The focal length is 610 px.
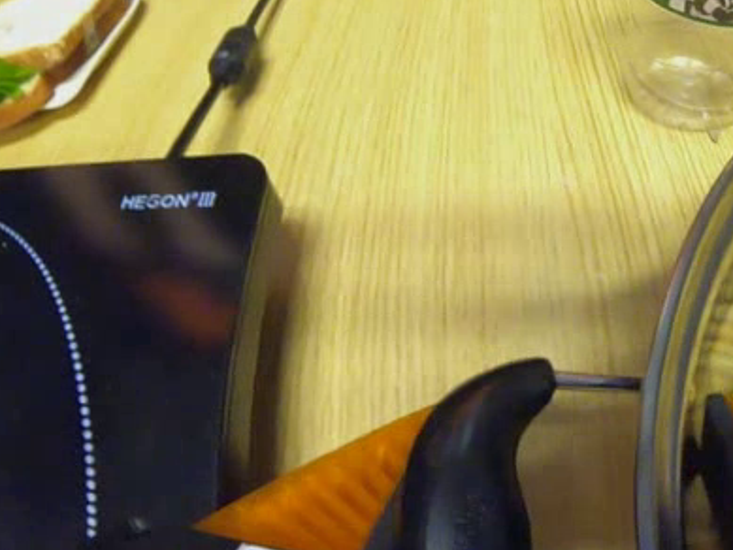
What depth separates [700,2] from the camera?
0.519ft

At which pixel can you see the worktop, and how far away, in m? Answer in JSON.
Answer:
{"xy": [460, 93], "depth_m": 0.246}

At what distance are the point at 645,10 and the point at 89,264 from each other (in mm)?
219

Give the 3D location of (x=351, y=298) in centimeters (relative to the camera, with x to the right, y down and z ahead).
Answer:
(-0.5, 0.9, 20.2)

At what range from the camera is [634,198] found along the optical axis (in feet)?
0.655

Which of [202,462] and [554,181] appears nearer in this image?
[202,462]

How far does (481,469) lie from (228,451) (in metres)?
0.062

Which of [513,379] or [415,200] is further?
[415,200]

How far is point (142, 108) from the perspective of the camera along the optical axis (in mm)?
284

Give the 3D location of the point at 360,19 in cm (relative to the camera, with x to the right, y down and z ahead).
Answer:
(-1.0, -15.0, 29.1)

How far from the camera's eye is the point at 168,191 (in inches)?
7.23

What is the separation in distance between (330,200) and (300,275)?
0.037 metres

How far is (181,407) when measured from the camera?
5.61 inches

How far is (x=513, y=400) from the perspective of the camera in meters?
0.133

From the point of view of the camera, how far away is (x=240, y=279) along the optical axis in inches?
6.34

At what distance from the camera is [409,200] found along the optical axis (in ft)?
0.720

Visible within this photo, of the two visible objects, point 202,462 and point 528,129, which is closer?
point 202,462

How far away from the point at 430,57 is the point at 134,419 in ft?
0.716

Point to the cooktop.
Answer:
(8, 356)
